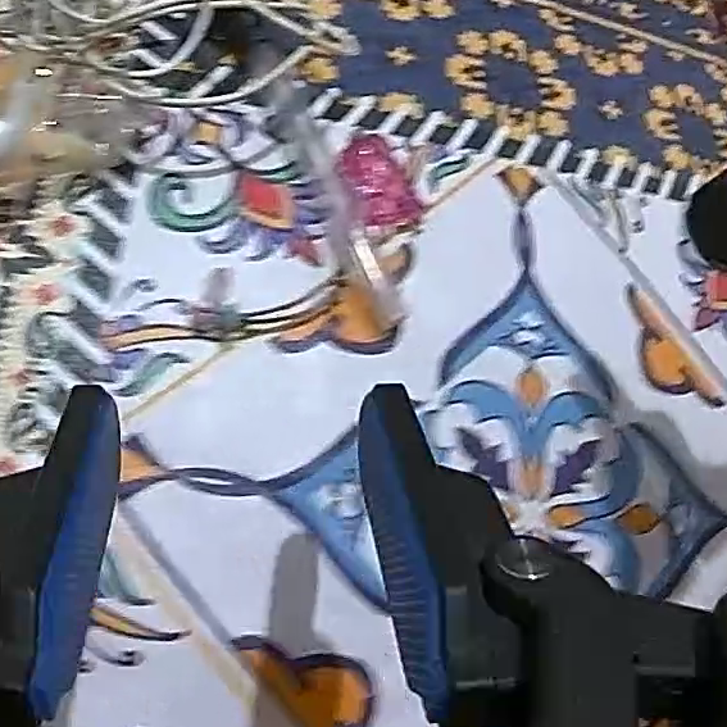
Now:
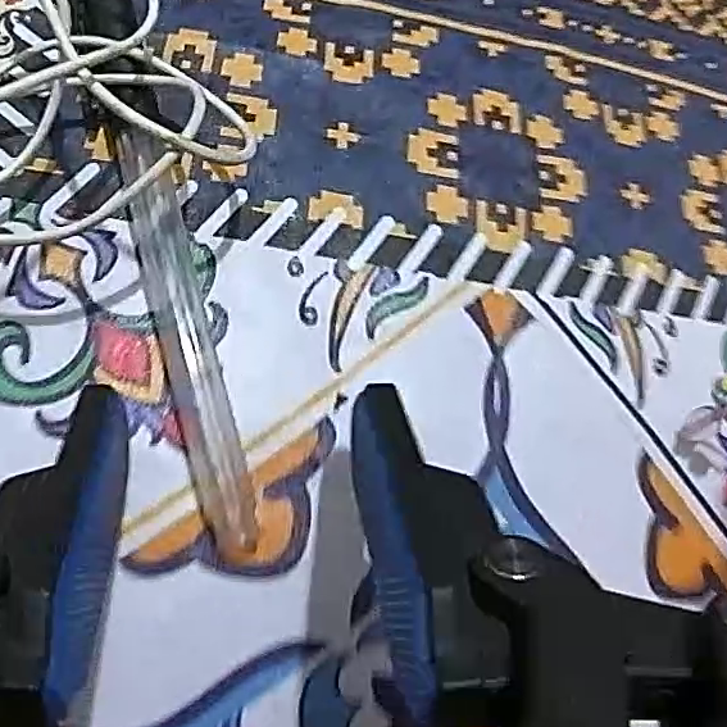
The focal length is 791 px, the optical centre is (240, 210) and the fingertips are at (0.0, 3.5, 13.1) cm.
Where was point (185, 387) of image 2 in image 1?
[311, 219]
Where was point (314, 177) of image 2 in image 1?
[384, 82]
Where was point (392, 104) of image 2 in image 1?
[434, 36]
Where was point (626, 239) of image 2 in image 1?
[607, 138]
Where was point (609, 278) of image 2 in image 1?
[596, 164]
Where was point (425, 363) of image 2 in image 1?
[471, 210]
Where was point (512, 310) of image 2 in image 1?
[528, 180]
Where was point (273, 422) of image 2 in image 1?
[371, 244]
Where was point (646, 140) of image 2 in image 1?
[618, 72]
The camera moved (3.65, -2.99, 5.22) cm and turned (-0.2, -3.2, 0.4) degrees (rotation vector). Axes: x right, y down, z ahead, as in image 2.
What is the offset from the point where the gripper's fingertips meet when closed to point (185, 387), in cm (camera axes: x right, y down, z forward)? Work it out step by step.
In image 1: (311, 219)
Lens distortion: small
With the camera's turn undone = (311, 219) rotated by (0.2, 3.2, -0.4) degrees = (356, 216)
Shift in x = 356 − 185 = 171 px
Pixels from centre = 356 − 240 = 116 px
Depth = (focal length × move right − pixels from centre × move ahead) / shift = (791 × 3.65 − 116 × 5.22) / 171 = (2887.15 − 605.52) / 171 = 2281.63 / 171 = 13.3 cm
Right of the camera = (x − centre x) × depth / focal length = (185 − 240) × 13.3 / 791 = -0.9 cm
Down from the camera = (y − centre y) × depth / focal length = (387 − 210) × 13.3 / 791 = 3.0 cm
From the fingertips = (right, down, depth) − fingertips = (-0.9, 3.0, 13.3) − (0.0, 3.5, 13.1) = (-0.9, -0.5, 0.2) cm
If I closed now, would that point be between the fingertips? yes
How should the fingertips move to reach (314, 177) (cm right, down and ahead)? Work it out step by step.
In image 1: (384, 82)
Lens distortion: small
With the camera's turn undone = (384, 82) rotated by (0.2, 3.2, -0.4) degrees = (429, 76)
Shift in x = 429 − 314 = 115 px
Pixels from centre = 429 − 240 = 189 px
Depth = (focal length × move right − pixels from centre × move ahead) / shift = (791 × 3.65 − 189 × 5.22) / 115 = (2887.15 − 986.58) / 115 = 1900.57 / 115 = 16.5 cm
Right of the camera = (x − centre x) × depth / focal length = (314 − 240) × 16.5 / 791 = 1.5 cm
Down from the camera = (y − centre y) × depth / focal length = (177 − 210) × 16.5 / 791 = -0.7 cm
From the fingertips = (right, down, depth) − fingertips = (1.5, -0.7, 16.5) − (0.0, 3.5, 13.1) = (1.5, -4.2, 3.4) cm
If I closed now, would that point be between the fingertips? no
